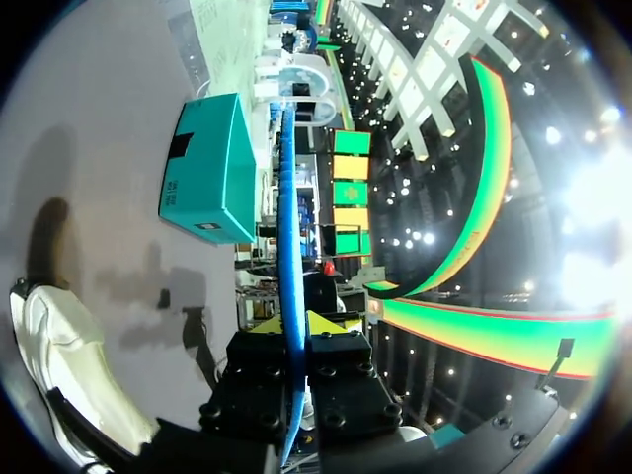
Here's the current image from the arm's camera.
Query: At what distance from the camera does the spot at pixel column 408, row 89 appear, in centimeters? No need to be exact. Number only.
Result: 453
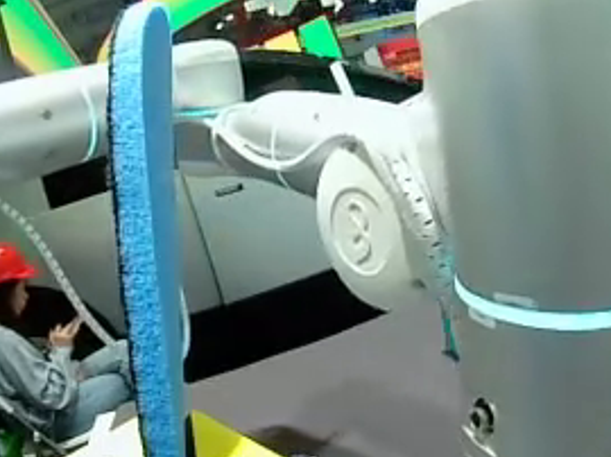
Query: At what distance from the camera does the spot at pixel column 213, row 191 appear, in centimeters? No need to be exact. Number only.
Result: 262
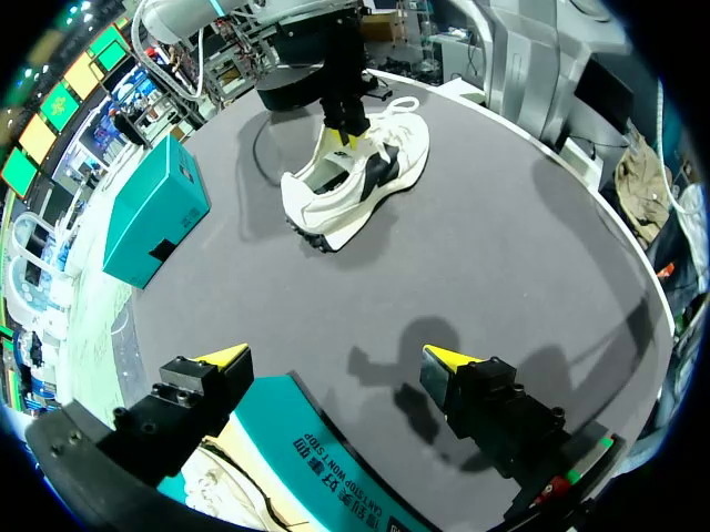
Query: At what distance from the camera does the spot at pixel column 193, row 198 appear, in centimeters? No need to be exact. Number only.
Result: 41
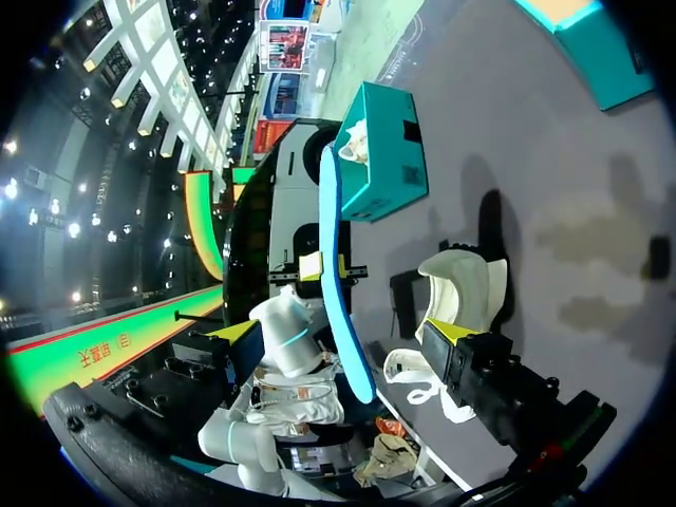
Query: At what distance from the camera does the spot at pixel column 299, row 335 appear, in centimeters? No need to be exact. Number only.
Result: 41
